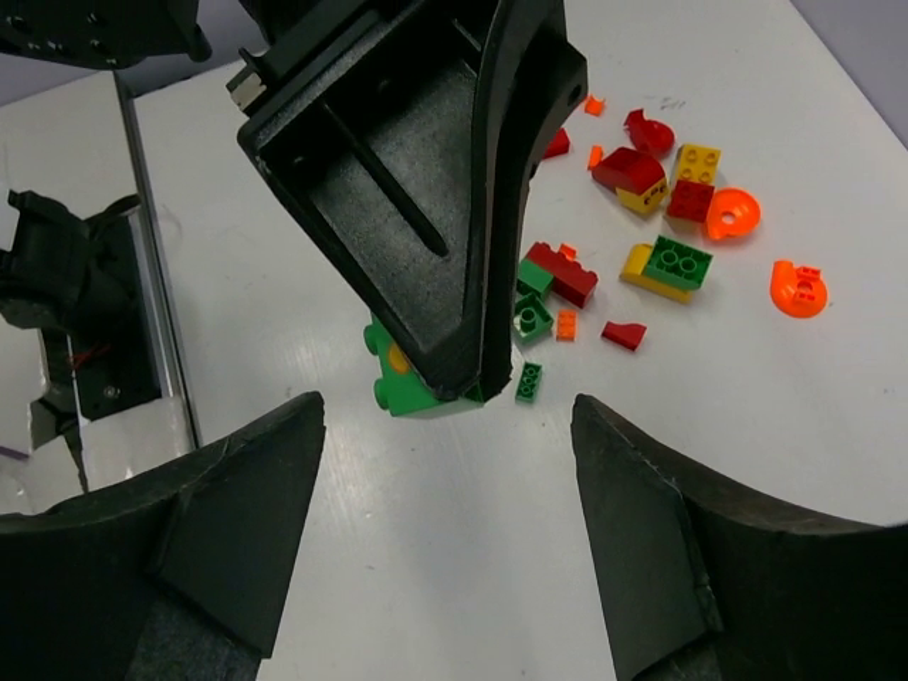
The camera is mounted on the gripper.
Sliding the green lego at pixel (676,266) straight sideways out of the frame, which way is the longer trip, left or right? Left
Relative to the green lego at pixel (676,266), is steering to the left a move away from or toward it? Away from
